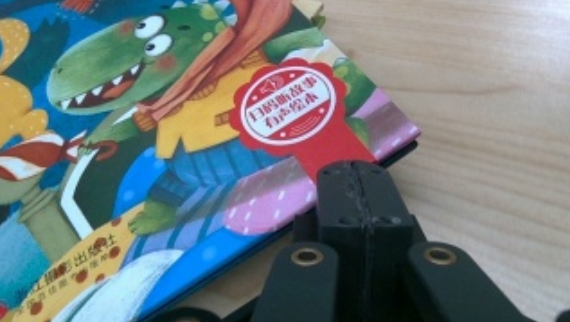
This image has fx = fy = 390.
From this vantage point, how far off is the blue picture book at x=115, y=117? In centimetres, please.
12.7 centimetres
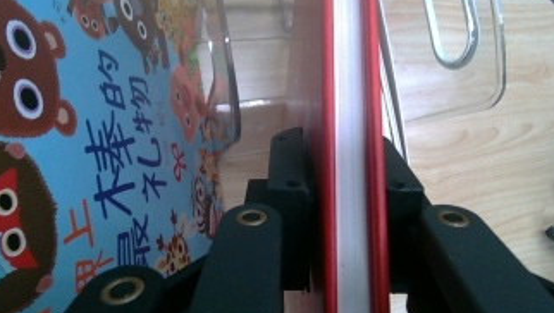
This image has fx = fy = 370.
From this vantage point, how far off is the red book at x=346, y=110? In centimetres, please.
7.9 centimetres
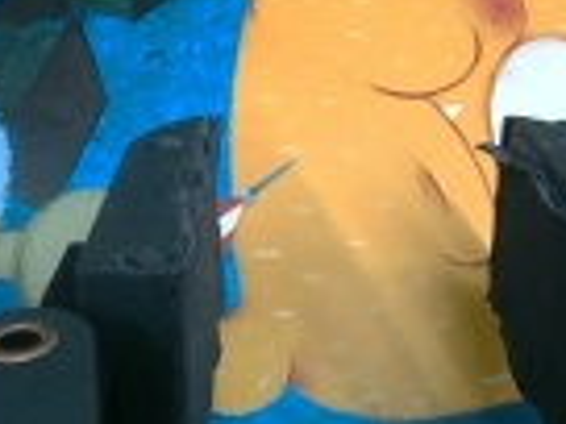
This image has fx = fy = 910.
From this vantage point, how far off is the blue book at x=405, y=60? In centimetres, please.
13.0 centimetres
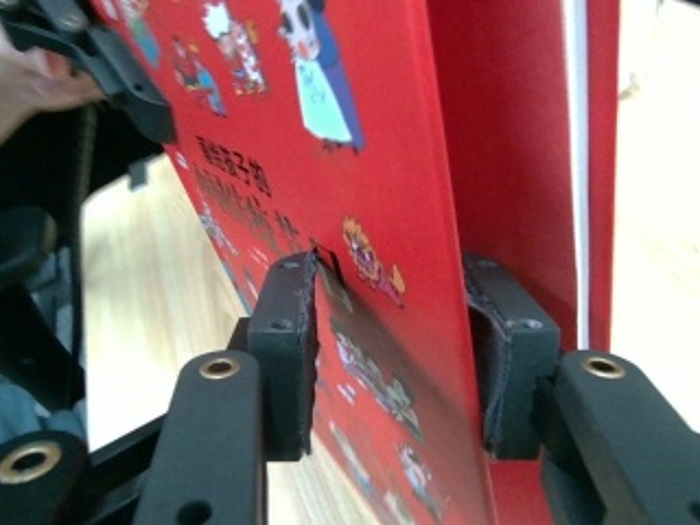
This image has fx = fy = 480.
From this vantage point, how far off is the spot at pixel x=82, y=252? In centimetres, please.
48.1 centimetres
